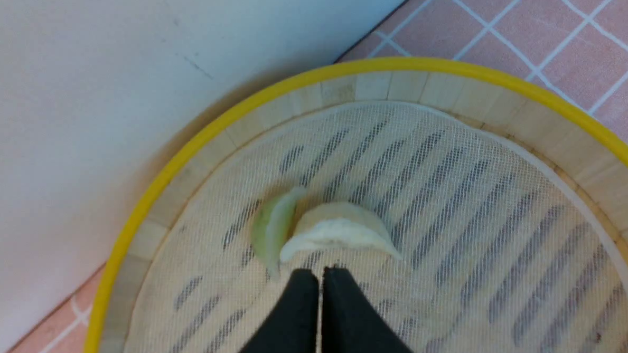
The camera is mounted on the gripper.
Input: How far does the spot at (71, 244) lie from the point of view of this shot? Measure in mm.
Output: It's roughly 226 mm from the lens.
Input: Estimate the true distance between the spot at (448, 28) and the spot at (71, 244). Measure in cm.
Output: approx 24.9 cm
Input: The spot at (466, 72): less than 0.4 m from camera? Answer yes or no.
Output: Yes.
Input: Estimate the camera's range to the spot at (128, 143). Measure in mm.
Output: Looks like 204 mm.
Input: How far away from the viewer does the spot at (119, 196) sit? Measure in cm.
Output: Maybe 22.7 cm.
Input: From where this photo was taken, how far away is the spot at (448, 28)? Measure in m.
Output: Looks like 0.304 m.
